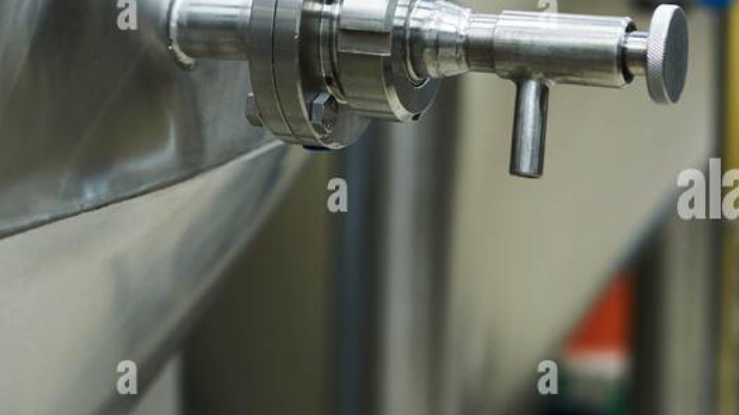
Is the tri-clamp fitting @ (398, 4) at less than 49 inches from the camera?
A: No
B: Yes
B

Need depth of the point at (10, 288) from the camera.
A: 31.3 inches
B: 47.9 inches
A

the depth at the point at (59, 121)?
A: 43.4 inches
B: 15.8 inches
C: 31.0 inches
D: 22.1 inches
C

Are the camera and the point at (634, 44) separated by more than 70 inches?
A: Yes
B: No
B

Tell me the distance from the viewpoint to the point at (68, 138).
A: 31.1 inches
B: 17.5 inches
A

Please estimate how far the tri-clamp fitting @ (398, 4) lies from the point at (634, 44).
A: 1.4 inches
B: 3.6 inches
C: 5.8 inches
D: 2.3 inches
B

